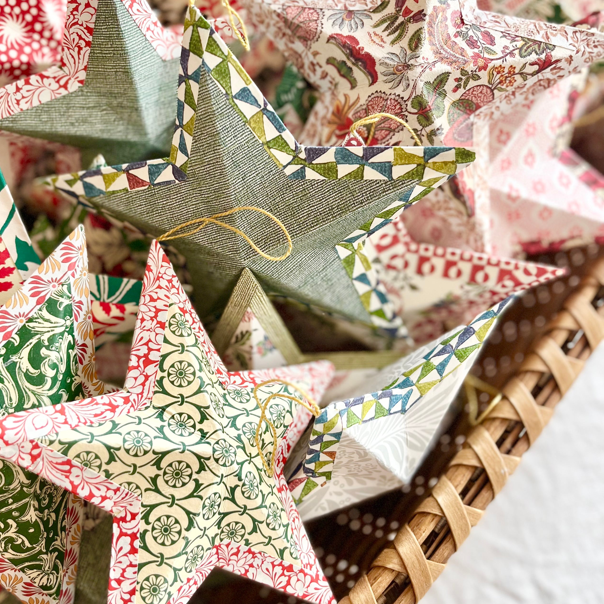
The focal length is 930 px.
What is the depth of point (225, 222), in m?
0.25
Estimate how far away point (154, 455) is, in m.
0.23
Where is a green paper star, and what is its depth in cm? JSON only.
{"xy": [251, 177], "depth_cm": 24.7}
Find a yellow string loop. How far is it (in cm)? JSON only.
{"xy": [229, 228], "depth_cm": 25.4}
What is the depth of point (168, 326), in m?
0.24
